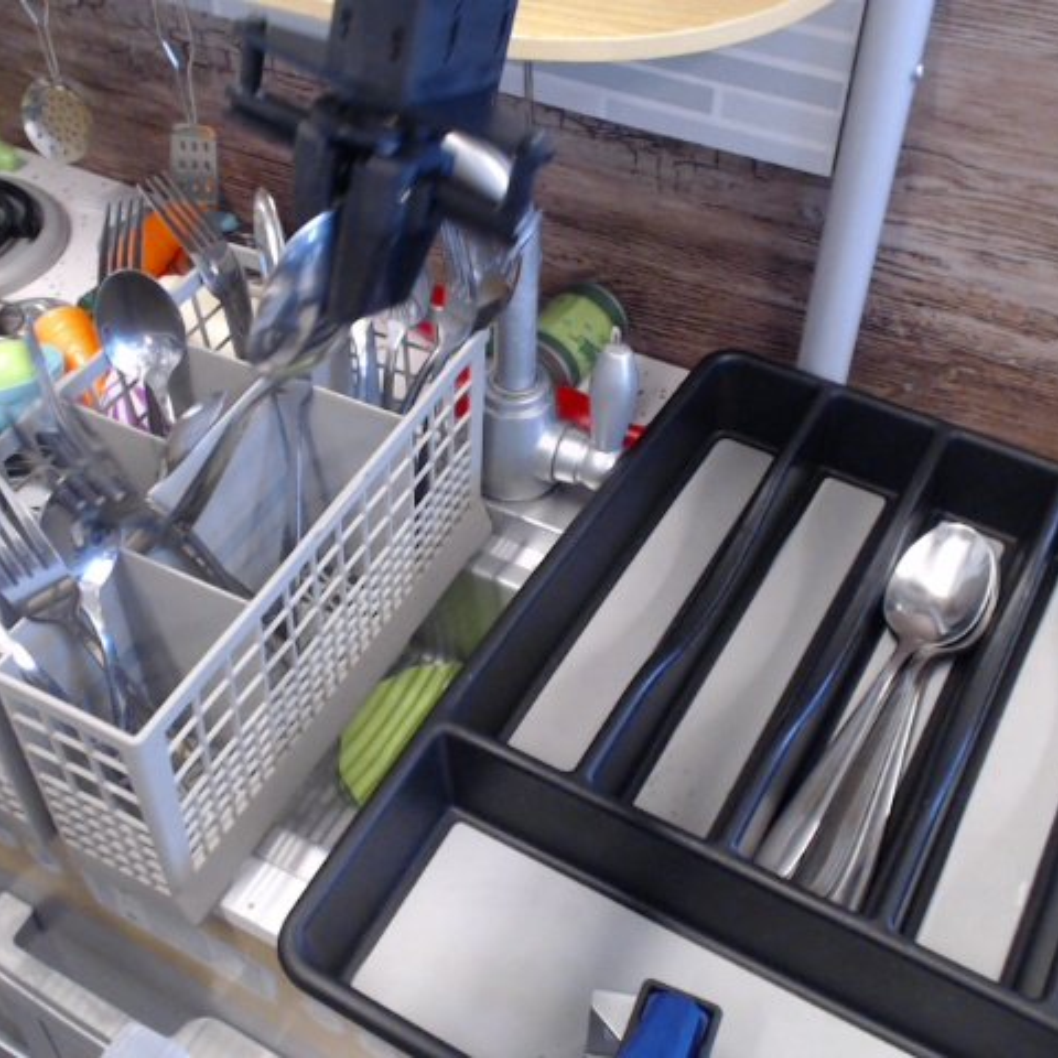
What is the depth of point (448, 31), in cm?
34.2
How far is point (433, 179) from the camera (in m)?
0.35
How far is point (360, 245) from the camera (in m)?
0.36
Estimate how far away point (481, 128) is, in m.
0.34
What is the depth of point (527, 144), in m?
0.34
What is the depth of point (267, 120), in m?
0.37
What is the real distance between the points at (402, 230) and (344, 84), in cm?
3.9
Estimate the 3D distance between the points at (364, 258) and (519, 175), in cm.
5.0
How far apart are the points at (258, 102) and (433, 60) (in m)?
0.06
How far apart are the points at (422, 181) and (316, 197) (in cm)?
3.0
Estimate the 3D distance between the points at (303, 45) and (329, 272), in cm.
6.1
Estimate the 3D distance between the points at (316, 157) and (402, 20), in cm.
4.5
